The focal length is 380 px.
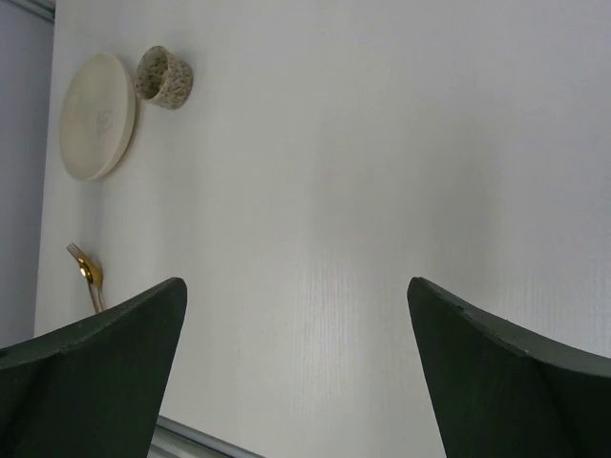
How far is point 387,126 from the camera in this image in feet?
1.072

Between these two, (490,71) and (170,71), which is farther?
(170,71)

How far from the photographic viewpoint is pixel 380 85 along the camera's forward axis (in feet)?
1.092

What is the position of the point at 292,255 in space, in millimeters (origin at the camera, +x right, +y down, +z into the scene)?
(-13, 23, 372)

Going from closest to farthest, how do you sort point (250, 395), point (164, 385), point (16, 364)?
point (16, 364), point (164, 385), point (250, 395)

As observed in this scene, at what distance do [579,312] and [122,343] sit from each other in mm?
272

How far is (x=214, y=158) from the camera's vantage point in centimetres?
44.5

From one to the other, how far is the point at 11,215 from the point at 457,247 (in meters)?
0.804

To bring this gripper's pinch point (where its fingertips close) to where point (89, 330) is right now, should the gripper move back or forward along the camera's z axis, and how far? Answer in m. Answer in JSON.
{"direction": "back", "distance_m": 0.060}

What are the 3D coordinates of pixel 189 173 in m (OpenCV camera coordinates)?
(-0.145, -0.074, 0.468)

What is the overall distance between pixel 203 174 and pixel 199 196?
0.027 meters

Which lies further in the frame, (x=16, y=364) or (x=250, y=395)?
(x=250, y=395)

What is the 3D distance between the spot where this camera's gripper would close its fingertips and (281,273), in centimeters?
23.0

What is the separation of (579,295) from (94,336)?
0.280m

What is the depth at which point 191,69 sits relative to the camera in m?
0.481

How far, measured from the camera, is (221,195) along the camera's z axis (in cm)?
43.3

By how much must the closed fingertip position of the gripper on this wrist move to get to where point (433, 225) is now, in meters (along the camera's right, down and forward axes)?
(0.107, -0.025, 0.150)

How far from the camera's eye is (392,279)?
0.314 m

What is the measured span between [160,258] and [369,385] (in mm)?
312

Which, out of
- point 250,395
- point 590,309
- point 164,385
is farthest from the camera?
point 250,395

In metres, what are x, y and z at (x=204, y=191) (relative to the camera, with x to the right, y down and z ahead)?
(-0.121, -0.049, 0.450)

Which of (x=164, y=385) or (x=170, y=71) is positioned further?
(x=170, y=71)

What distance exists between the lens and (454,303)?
0.367 ft

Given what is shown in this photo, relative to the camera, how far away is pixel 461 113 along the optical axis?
0.293m

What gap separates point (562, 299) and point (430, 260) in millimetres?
91

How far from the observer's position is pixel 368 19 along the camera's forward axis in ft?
1.127

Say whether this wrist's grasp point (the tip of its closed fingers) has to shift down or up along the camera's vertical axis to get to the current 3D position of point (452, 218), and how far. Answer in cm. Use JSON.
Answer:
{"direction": "up", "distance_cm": 3.0}
